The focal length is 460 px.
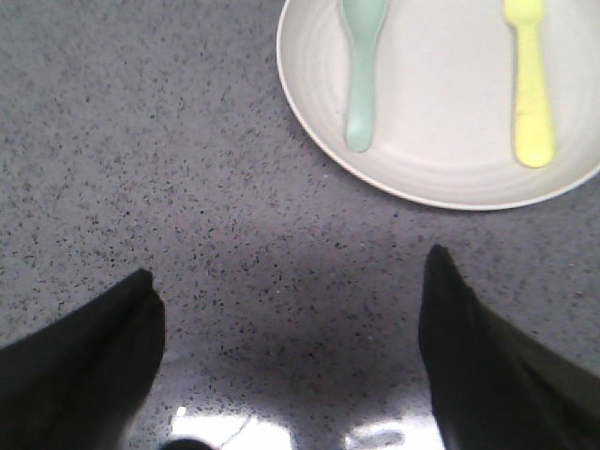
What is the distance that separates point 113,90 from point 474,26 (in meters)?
0.256

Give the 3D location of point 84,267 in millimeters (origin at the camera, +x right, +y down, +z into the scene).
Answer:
(-128, 38, 274)

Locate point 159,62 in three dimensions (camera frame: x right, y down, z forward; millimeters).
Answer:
(-99, -100, 325)

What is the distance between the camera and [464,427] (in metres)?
0.089

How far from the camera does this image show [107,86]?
0.319 m

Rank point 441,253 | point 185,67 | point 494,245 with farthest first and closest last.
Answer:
point 185,67 > point 494,245 > point 441,253

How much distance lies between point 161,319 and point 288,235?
0.569ft

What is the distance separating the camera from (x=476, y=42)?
0.323m

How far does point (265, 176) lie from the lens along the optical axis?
0.292m

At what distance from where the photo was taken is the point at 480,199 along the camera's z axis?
0.268 metres

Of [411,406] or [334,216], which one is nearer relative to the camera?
[411,406]

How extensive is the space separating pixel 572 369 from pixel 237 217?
0.225m

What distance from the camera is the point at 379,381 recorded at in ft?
0.809

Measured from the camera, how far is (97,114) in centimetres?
31.1

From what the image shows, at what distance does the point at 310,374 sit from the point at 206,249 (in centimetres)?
9.3

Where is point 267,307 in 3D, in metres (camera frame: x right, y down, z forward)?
(-0.019, 0.059, 0.262)

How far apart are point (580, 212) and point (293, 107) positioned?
0.602ft

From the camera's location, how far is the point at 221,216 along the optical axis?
0.928 feet

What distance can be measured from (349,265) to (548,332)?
0.371 ft

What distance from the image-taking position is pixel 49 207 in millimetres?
289

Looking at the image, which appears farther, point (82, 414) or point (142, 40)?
point (142, 40)

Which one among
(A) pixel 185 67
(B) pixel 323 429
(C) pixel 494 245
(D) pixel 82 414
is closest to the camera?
(D) pixel 82 414

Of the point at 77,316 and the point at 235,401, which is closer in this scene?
the point at 77,316
